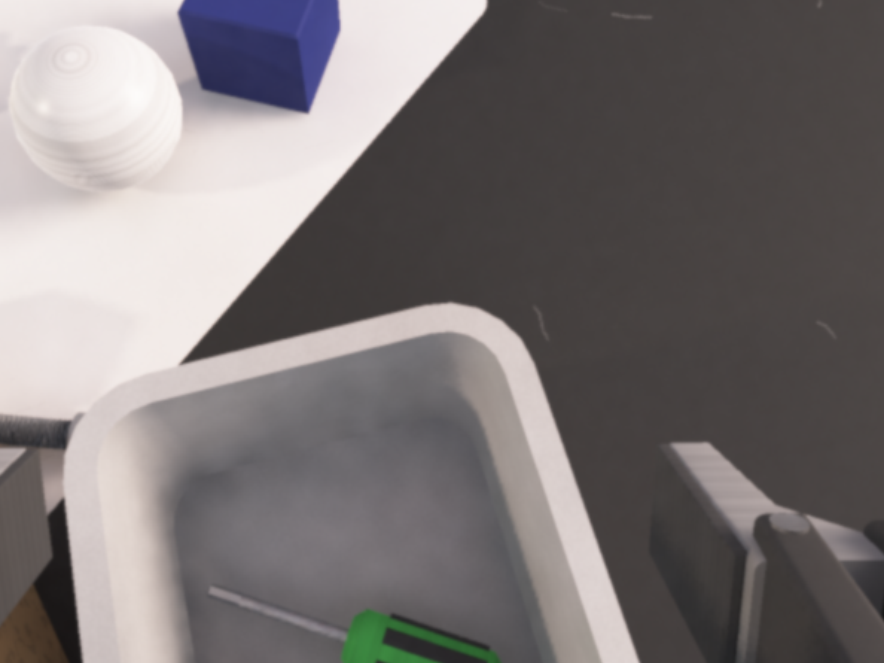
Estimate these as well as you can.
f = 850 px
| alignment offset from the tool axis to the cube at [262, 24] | Left 4.1 centimeters, then up 8.6 centimeters |
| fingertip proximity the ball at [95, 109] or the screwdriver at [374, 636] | The screwdriver |
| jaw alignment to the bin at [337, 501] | Left 1.4 centimeters, then down 6.3 centimeters |
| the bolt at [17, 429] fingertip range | 17.6 centimeters |
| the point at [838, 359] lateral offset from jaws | Right 16.1 centimeters |
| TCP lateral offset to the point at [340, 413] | Left 1.1 centimeters |
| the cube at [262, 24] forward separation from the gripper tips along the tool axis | 18.7 centimeters |
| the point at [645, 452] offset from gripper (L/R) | Right 8.9 centimeters |
